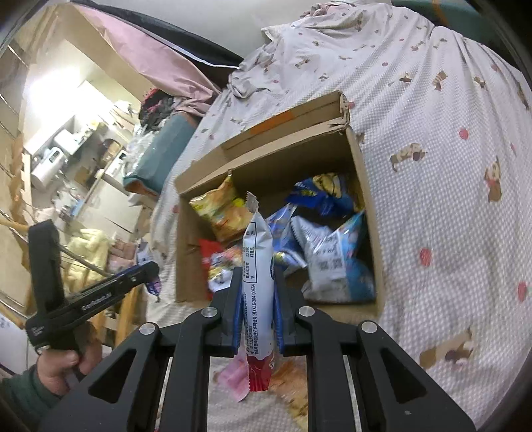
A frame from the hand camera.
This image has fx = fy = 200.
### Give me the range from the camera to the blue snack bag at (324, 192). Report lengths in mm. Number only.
233

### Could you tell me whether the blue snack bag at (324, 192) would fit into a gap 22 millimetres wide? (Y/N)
N.

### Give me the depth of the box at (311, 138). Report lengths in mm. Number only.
199

